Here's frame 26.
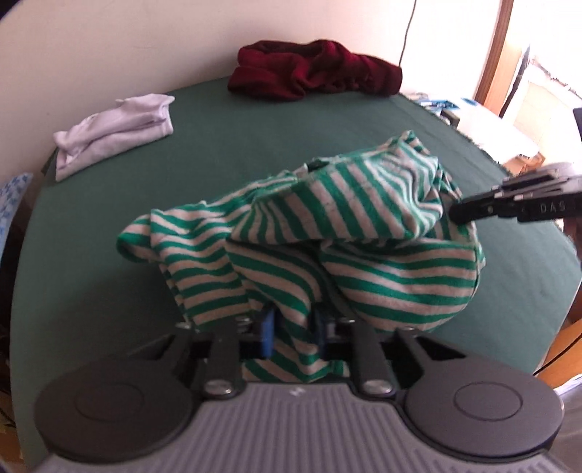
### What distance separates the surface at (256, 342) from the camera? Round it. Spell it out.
Nine centimetres.

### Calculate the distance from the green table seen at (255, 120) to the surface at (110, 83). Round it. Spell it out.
Forty centimetres.

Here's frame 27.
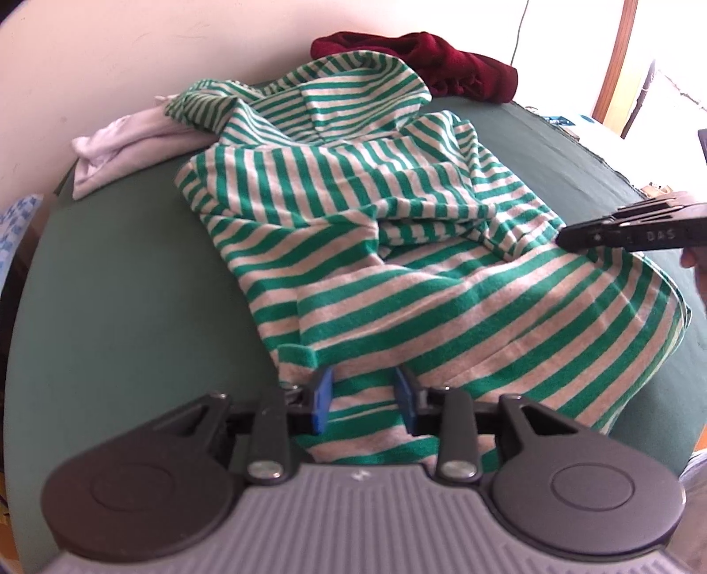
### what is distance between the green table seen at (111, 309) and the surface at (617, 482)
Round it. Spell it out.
Thirty centimetres.

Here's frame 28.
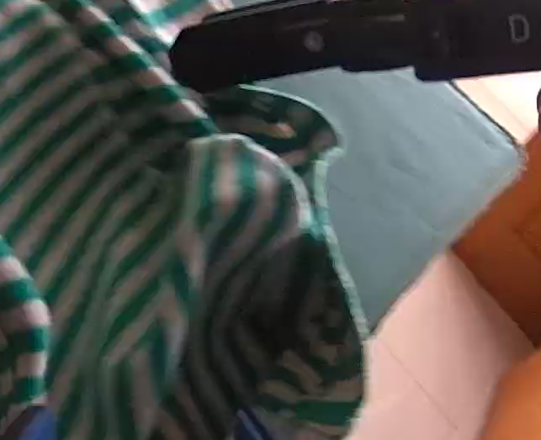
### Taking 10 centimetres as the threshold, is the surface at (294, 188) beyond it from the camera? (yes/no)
Yes.

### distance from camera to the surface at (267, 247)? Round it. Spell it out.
Twenty-three centimetres.

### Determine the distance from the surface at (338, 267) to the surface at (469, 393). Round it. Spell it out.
One hundred fifty-three centimetres.

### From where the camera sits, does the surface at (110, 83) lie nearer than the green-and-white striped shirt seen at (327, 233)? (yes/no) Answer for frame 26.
No.

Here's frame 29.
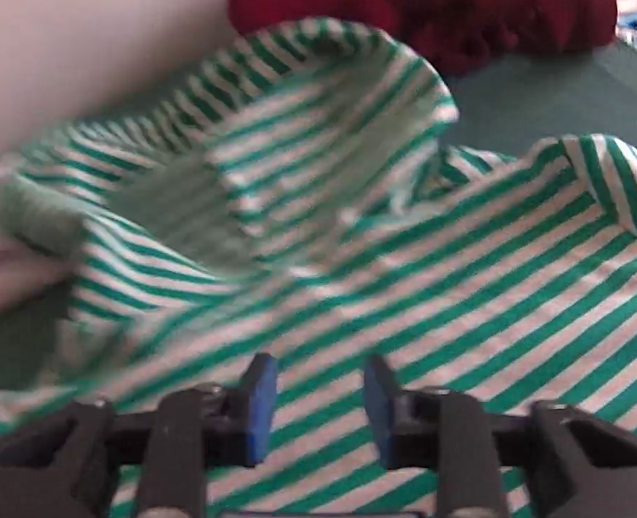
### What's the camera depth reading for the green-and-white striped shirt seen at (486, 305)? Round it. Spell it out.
Twenty-seven centimetres.

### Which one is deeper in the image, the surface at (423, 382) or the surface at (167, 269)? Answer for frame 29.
The surface at (167, 269).

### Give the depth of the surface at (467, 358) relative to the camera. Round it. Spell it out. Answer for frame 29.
Twenty-five centimetres.

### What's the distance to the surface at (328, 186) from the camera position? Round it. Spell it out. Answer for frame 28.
Thirty-six centimetres.

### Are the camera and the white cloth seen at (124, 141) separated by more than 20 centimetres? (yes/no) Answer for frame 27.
Yes.

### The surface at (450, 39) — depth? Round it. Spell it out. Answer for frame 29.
Forty-one centimetres.

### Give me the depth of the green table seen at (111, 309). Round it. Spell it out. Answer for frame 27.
Twenty centimetres.

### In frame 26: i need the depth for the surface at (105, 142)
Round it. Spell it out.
Thirty-four centimetres.

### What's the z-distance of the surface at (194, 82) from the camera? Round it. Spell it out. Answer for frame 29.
Forty-three centimetres.

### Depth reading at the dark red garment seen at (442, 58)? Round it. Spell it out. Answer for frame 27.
Forty-two centimetres.

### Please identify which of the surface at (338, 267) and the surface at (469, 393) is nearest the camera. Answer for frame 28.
The surface at (338, 267).

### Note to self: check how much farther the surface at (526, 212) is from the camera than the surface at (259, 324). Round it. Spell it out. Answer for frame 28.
One hundred fifty centimetres.

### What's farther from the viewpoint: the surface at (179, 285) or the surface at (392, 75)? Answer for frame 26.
The surface at (392, 75).

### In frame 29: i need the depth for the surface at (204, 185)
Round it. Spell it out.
Thirty-four centimetres.

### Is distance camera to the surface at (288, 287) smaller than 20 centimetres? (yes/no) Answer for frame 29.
No.

